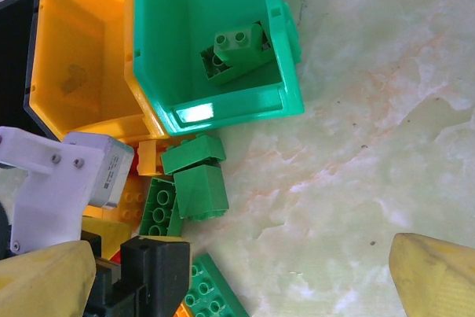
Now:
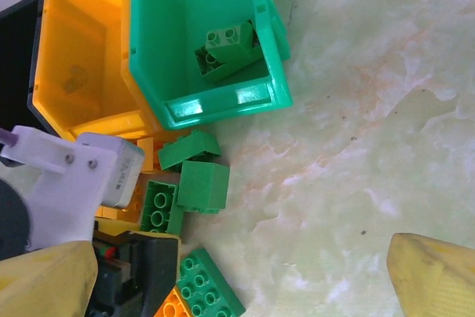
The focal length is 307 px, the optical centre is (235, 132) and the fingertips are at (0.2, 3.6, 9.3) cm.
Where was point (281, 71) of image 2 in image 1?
[294, 77]
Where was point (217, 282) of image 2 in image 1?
[222, 289]
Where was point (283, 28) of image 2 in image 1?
[296, 32]
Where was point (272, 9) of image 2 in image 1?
[286, 13]
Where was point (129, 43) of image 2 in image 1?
[132, 44]
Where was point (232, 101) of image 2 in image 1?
[240, 106]
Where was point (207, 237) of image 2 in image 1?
[211, 243]
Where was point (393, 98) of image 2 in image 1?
[406, 106]
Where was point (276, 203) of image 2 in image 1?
[283, 210]
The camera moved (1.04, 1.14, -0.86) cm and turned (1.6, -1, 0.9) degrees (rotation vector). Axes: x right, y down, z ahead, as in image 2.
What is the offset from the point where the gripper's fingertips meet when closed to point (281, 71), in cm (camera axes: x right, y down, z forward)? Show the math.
Match in image 1: (294, 77)
Lens distortion: small
With the camera's turn undone = (294, 77) rotated by (-1.6, 1, -0.9) degrees = (298, 85)
Disparity in x = 298 - 281 = 17 px
Pixels from centre = 298 - 235 = 63 px
Depth = (focal length · move right - pixels from centre · move ahead) / disparity = (307 · 1.04 - 63 · (-0.86)) / 17 = (319.28 - (-54.18)) / 17 = 373.46 / 17 = 22.0 cm
Right of the camera = (x - centre x) · depth / focal length = (281 - 235) · 22.0 / 307 = 3.3 cm
Down from the camera = (y - centre y) · depth / focal length = (71 - 132) · 22.0 / 307 = -4.4 cm
Offset = (right, down, depth) - fingertips = (3.3, -4.4, 22.0) - (0.2, 3.6, 9.3) = (3.1, -8.0, 12.7) cm
Between the fingers? no
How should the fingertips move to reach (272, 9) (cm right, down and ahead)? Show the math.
Match in image 1: (286, 13)
Lens distortion: small
With the camera's turn undone = (286, 13) rotated by (-1.6, 1, -0.9) degrees = (289, 22)
Disparity in x = 289 - 272 = 17 px
Pixels from centre = 289 - 235 = 54 px
Depth = (focal length · move right - pixels from centre · move ahead) / disparity = (307 · 1.04 - 54 · (-0.86)) / 17 = (319.28 - (-46.44)) / 17 = 365.72 / 17 = 21.5 cm
Right of the camera = (x - centre x) · depth / focal length = (272 - 235) · 21.5 / 307 = 2.6 cm
Down from the camera = (y - centre y) · depth / focal length = (9 - 132) · 21.5 / 307 = -8.6 cm
Offset = (right, down, depth) - fingertips = (2.6, -8.6, 21.5) - (0.2, 3.6, 9.3) = (2.4, -12.2, 12.2) cm
Between the fingers? no
